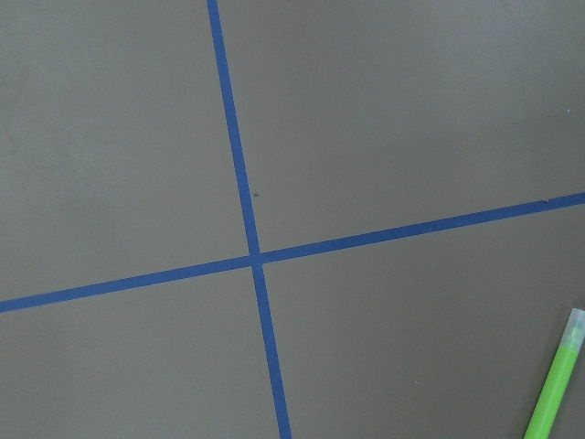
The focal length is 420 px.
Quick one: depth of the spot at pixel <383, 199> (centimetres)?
39.4 centimetres

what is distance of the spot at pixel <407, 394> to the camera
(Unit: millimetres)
372 millimetres

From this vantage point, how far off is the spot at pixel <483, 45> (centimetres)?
40.9 centimetres

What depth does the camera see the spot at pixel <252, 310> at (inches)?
15.2 inches

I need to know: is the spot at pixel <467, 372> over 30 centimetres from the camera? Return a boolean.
true

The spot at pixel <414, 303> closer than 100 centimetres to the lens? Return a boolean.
true

